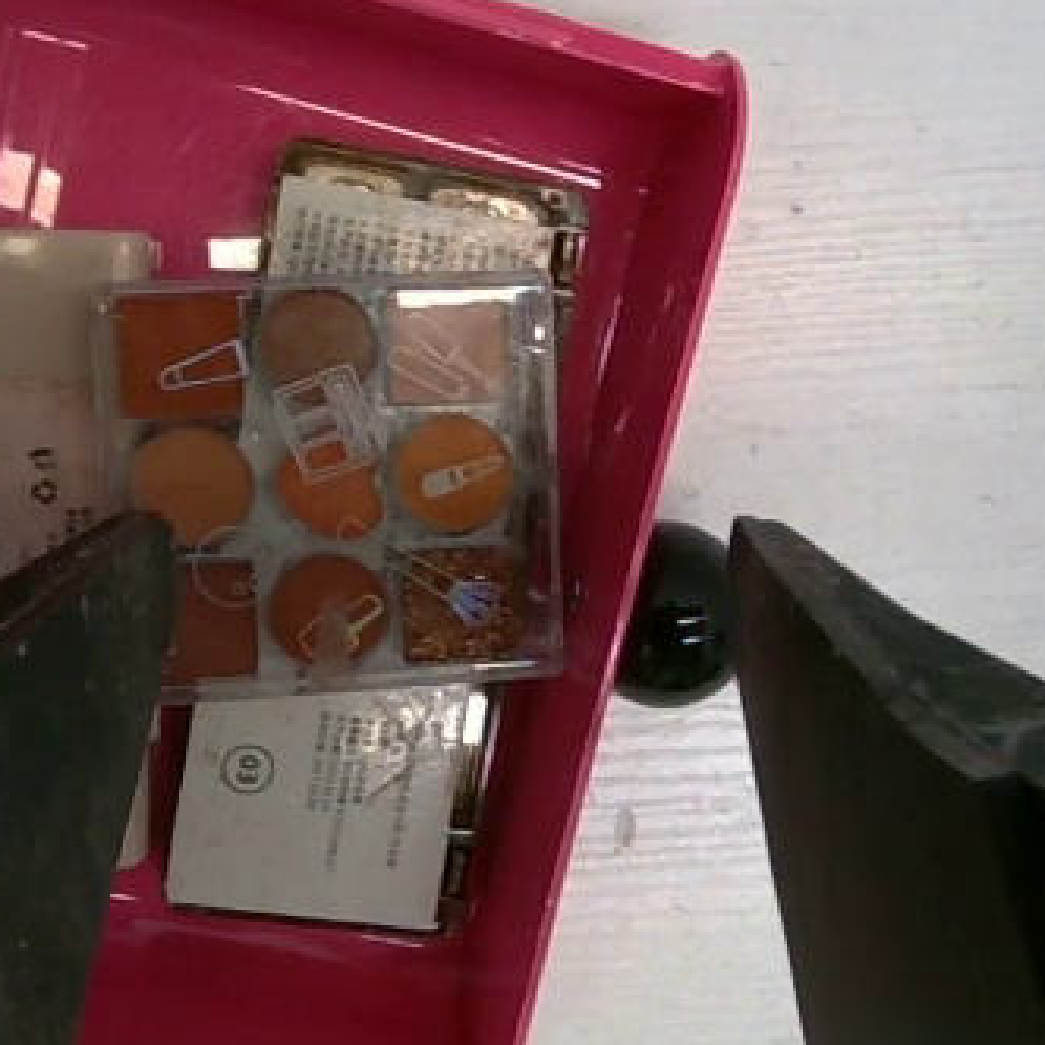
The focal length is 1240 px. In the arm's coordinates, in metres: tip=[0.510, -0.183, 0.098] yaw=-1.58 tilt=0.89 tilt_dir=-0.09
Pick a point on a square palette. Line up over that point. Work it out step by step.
Square palette: pixel (332, 483)
Going straight down, the gripper lands at: (424, 508)
Gap right in the picture ≈ -0.015 m
Gap up in the picture ≈ 0.004 m
Picture right, in the arm's axes = (cos(yaw), sin(yaw)) = (cos(-1.58), sin(-1.58)) = (-0.009, -1.000)
Picture up, in the arm's axes = (-sin(yaw), cos(yaw)) = (1.000, -0.009)
Move = gap right × picture right + gap up × picture up = -0.015 × (-0.009, -1.000) + 0.004 × (1.000, -0.009) = (0.004, 0.015) m
New position = tip + move = (0.510, -0.183) + (0.004, 0.015) = (0.514, -0.168) m
Distance to move = √(0.004² + 0.015²) = 0.016 m
Already lined up (within 0.02 m)? 0.016 < 0.02, so yes
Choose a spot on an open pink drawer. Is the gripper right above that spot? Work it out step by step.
Open pink drawer: pixel (297, 51)
Going straight down, the gripper lands at: (424, 508)
Gap right in the picture ≈ -0.022 m
Gap up in the picture ≈ 0.077 m
Picture right, in the arm's axes = (cos(yaw), sin(yaw)) = (cos(-1.58), sin(-1.58)) = (-0.009, -1.000)
Picture up, in the arm's axes = (-sin(yaw), cos(yaw)) = (1.000, -0.009)
Move = gap right × picture right + gap up × picture up = -0.022 × (-0.009, -1.000) + 0.077 × (1.000, -0.009) = (0.077, 0.021) m
New position = tip + move = (0.510, -0.183) + (0.077, 0.021) = (0.587, -0.162) m
Distance to move = √(0.077² + 0.021²) = 0.080 m
Lined up (within 0.02 m)? 0.080 ≥ 0.02, so no
